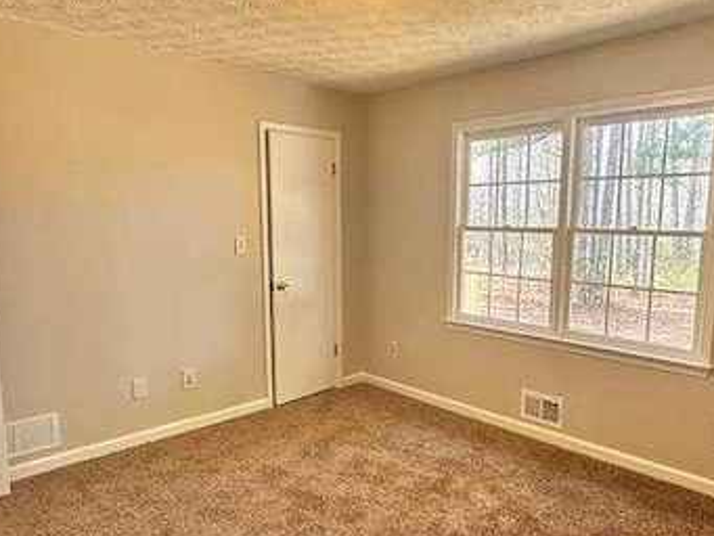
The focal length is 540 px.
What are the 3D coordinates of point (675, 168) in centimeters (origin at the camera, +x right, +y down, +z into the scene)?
(161, -50, 261)

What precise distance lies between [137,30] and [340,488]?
2549mm

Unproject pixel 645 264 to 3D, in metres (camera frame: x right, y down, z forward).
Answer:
(1.54, -0.01, 2.74)

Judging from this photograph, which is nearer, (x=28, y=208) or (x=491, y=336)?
(x=28, y=208)

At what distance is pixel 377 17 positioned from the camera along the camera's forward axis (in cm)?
262

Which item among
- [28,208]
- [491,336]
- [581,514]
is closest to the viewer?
[581,514]

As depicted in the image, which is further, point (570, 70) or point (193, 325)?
point (193, 325)

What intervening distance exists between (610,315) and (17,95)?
3255 millimetres

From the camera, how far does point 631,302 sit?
9.22 ft

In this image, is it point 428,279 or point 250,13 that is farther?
point 428,279

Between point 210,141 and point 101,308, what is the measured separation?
1195 mm

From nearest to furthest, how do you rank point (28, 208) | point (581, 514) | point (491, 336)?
point (581, 514) < point (28, 208) < point (491, 336)

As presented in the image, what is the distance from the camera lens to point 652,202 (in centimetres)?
270

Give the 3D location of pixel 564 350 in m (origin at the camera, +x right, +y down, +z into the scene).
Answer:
(1.24, 0.49, 3.09)

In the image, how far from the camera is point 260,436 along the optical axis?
134 inches

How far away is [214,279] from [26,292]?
3.39ft

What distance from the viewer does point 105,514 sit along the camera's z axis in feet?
8.36

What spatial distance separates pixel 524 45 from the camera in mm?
2951

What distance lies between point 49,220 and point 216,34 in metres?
1.30

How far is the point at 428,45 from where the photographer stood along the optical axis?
3.00m

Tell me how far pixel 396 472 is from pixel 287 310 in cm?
154

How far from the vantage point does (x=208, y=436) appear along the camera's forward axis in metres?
3.43

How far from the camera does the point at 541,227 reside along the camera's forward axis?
127 inches
